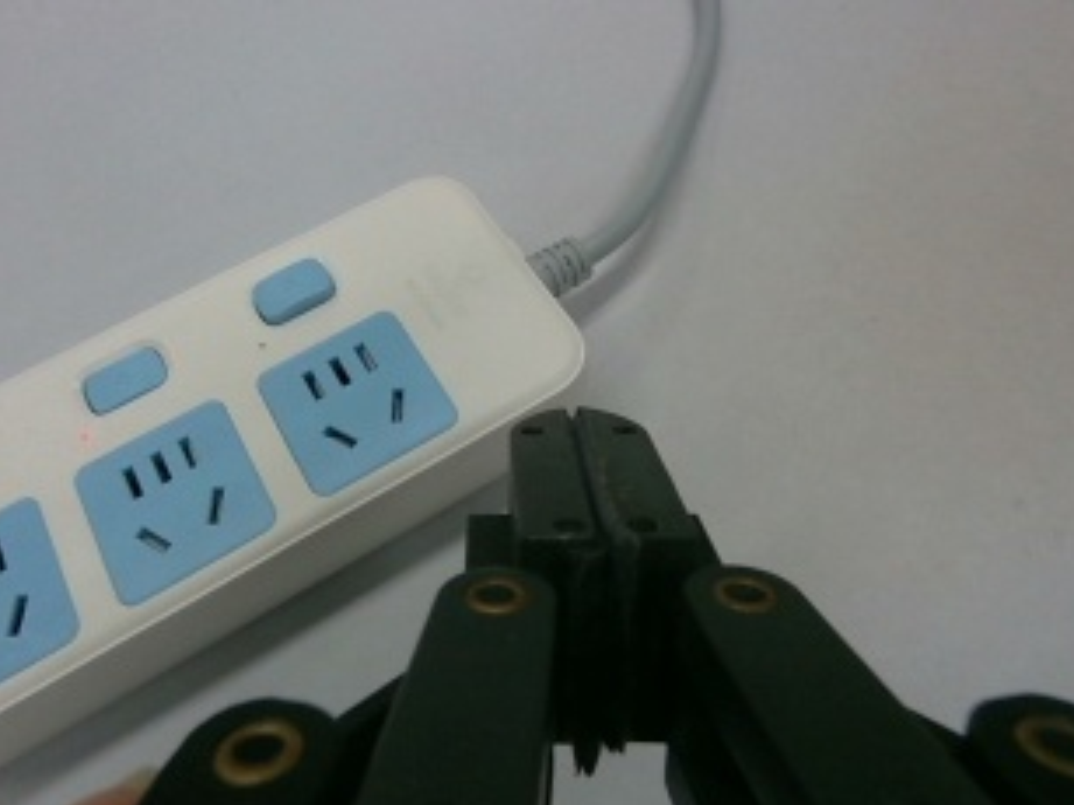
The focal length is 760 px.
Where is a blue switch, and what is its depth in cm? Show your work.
Location: (295, 288)
Opposite edges: (256, 309), (328, 273)
Size in the image = sqrt((328 - 256)^2 + (309 - 273)^2) = 80 px
Real size ≈ 1.8 cm
Distance from the camera = focal length * real size / size in the image = 760 * 1.8 / 80 = 17.1 cm
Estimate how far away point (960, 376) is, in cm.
19.6
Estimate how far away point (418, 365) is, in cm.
16.9
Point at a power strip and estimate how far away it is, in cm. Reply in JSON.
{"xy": [92, 516], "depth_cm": 15.5}
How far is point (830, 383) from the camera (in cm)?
19.7
